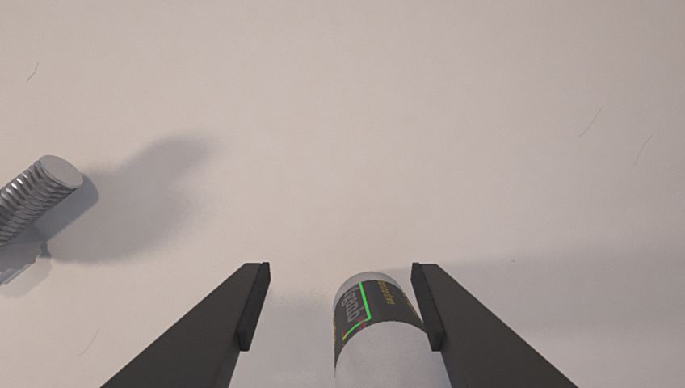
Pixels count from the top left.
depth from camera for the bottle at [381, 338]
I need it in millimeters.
117 mm.

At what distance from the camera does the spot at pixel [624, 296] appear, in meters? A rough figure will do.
0.20 m.

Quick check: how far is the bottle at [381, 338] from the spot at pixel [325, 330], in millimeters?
84 mm.

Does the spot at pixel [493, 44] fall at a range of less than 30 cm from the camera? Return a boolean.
True

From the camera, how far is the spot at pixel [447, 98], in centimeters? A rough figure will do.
19 cm.

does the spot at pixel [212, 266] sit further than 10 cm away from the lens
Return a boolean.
True

